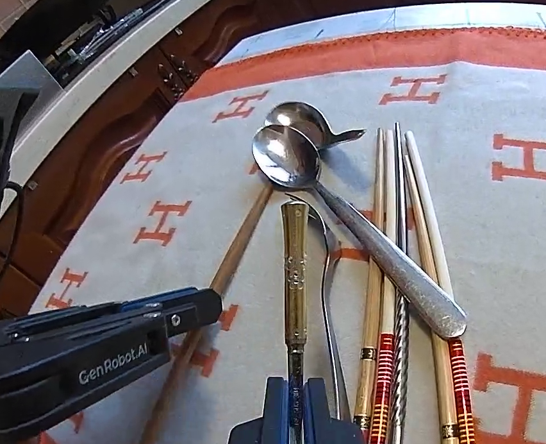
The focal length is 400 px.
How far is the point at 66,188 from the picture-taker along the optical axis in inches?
19.13

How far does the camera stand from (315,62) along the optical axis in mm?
395

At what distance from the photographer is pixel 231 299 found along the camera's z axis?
8.81 inches

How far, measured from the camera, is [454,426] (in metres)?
0.123

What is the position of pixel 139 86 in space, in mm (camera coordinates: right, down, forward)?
(-211, -222, 578)

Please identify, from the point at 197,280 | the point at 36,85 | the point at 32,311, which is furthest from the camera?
the point at 36,85

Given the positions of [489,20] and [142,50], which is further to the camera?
[142,50]

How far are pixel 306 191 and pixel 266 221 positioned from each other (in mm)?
33

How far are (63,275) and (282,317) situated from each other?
250mm

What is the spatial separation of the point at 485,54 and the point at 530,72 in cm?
5.0

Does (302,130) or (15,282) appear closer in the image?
(302,130)

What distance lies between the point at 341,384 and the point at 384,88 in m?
0.244

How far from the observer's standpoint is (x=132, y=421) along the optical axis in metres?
0.195

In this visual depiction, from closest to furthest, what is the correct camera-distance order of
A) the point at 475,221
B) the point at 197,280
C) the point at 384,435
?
the point at 384,435, the point at 475,221, the point at 197,280

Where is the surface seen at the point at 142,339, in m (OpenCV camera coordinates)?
(-0.046, 0.039, 0.127)

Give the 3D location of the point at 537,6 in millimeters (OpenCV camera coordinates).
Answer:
(301, -278, 339)

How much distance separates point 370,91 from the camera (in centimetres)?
31.2

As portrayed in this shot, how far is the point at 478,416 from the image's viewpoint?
126mm

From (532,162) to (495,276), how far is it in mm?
87

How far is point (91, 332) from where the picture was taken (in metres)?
0.116

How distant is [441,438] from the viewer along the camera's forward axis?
12.5cm

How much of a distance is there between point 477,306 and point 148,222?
0.850 feet

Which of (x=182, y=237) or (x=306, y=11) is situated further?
(x=306, y=11)
